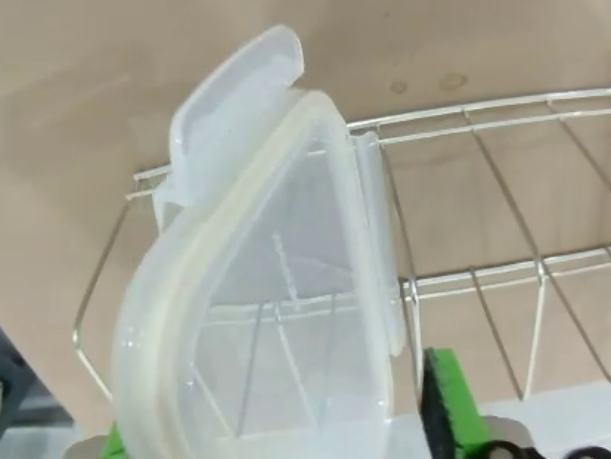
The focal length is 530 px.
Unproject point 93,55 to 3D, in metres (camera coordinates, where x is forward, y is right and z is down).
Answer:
(0.208, -0.089, -0.075)

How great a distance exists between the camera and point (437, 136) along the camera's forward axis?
8.86 inches

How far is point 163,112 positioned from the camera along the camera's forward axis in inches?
8.78

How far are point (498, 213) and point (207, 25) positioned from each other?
15.6 cm

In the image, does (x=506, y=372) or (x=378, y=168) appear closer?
(x=378, y=168)

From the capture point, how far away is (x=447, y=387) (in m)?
0.12

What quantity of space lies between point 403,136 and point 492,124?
1.53 inches

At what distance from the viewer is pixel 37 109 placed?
0.22 meters

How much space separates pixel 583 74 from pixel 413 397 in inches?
8.60

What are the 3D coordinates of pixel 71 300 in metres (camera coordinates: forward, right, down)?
(0.288, -0.135, 0.039)

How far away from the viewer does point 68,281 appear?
0.28m

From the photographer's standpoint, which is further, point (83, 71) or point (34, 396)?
point (34, 396)

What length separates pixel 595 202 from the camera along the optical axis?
0.24 meters

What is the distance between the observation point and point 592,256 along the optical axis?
25.5cm

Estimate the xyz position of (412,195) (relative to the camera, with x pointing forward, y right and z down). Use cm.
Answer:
(24.2, 4.9, -1.6)

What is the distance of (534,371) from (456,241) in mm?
123

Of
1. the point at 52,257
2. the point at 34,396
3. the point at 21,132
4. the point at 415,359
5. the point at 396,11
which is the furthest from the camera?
the point at 34,396

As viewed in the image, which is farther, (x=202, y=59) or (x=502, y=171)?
(x=502, y=171)

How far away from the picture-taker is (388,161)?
0.23 m

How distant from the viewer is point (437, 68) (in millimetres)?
209

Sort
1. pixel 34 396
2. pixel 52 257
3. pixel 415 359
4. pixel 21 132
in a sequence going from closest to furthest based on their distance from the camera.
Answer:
pixel 21 132, pixel 52 257, pixel 415 359, pixel 34 396

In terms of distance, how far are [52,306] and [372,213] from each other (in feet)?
0.63

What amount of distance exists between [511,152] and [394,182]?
55 mm
